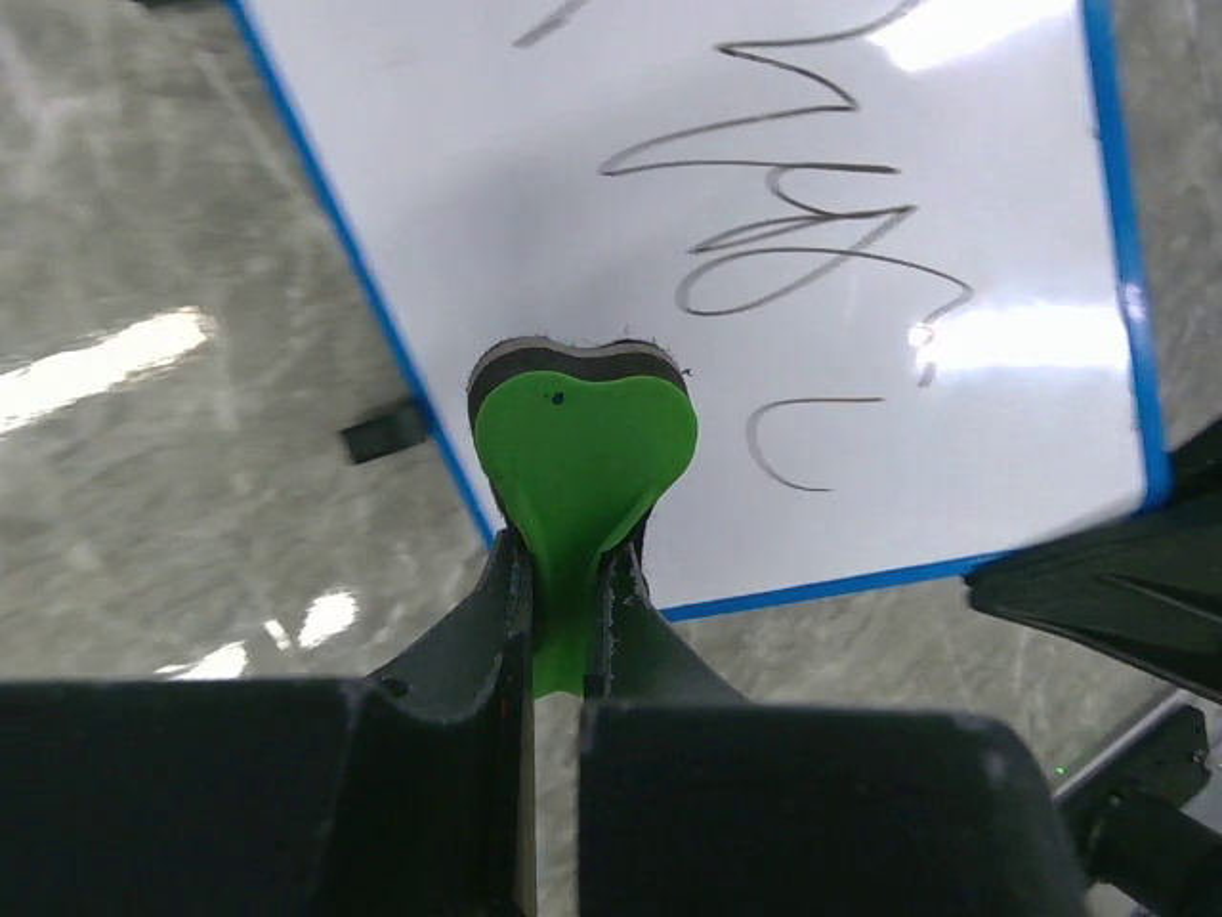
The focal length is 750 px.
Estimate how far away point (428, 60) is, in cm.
22.0
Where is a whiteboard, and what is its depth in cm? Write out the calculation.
Position in the image: (860, 205)
Edges: (375, 309), (1144, 309)
Size in the image = 1144 - 375 = 769 px
Real size: about 22.5 cm
Depth = focal length * real size / size in the image = 750 * 22.5 / 769 = 21.9 cm
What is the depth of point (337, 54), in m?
0.23
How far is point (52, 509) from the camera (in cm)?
23.9
